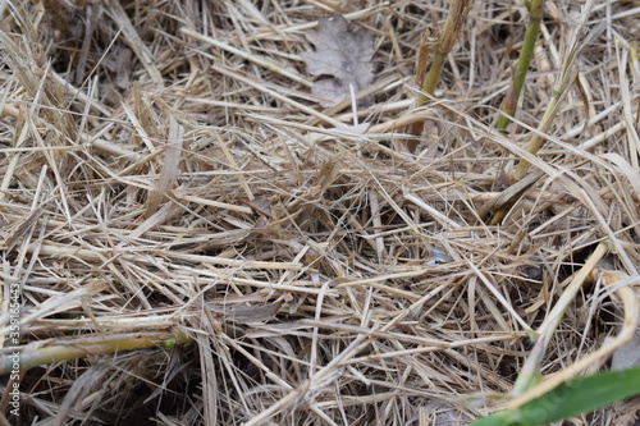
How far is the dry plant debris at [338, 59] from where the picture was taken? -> 521 mm
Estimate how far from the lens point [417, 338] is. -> 389 mm
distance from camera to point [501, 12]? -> 534 mm
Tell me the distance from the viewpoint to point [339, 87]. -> 513 mm
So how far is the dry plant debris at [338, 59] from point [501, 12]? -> 100 mm
